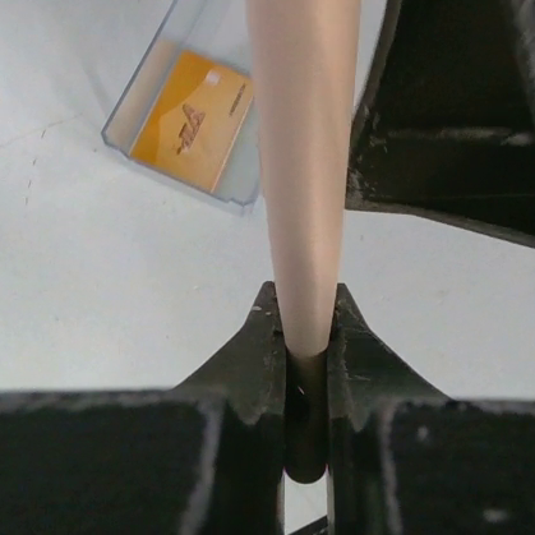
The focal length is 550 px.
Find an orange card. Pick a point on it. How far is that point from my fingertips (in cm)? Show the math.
Where the fingertips would meet: at (312, 300), depth ≈ 14.9 cm
Orange card: at (184, 142), depth ≈ 36.6 cm
Forward = object depth - fingertip depth = 36.6 - 14.9 = 21.7 cm
Right of the fingertips ≈ -8.7 cm
Down from the fingertips ≈ -7.7 cm
Distance = √(forward² + right² + down²) = √(21.7² + (-8.7)² + (-7.7)²) = 24.6 cm
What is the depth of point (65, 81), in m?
0.371
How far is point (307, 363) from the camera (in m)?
0.102
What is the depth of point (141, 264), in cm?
36.3
